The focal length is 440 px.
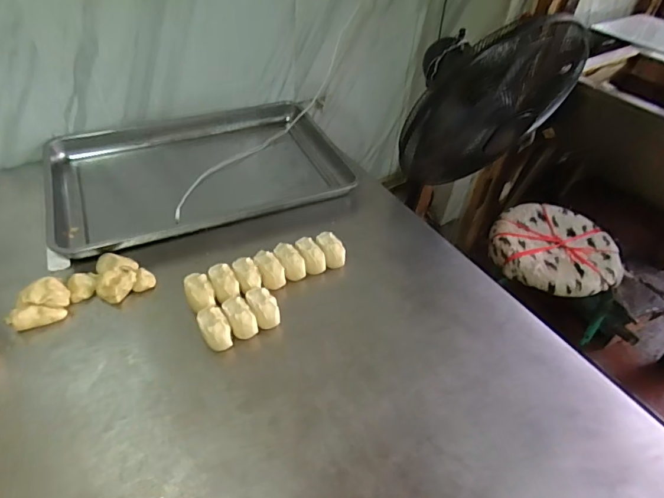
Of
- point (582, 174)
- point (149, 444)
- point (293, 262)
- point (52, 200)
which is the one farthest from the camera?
point (582, 174)

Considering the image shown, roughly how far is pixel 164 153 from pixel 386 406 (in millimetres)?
886

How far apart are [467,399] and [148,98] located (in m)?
0.969

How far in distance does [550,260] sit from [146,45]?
1071mm

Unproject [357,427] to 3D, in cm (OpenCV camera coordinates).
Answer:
(3.4, 24.5, 60.9)

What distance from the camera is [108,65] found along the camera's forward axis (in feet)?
3.217

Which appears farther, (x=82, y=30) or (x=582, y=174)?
(x=582, y=174)

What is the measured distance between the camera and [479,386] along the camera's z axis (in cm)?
65.9

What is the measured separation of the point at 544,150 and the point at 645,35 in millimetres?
660

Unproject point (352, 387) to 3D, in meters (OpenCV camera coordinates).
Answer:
(0.030, 0.202, 0.648)

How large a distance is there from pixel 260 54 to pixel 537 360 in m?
0.954

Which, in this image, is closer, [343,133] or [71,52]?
[71,52]

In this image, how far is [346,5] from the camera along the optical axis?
115.9 centimetres

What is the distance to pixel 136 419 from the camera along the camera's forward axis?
1.988 ft

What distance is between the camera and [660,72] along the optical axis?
1498mm

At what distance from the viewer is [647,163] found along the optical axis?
142.3 centimetres

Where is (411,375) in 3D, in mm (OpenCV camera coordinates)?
(119, 190, 665)

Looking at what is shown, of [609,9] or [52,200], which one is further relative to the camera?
[609,9]

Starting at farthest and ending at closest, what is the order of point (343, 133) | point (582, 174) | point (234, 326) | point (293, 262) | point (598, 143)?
point (582, 174) > point (598, 143) > point (343, 133) > point (293, 262) > point (234, 326)

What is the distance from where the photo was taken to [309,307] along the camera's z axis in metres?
0.767

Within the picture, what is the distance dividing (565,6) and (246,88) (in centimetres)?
83.6

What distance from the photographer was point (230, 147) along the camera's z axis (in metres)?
1.206

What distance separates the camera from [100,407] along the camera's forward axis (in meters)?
0.613
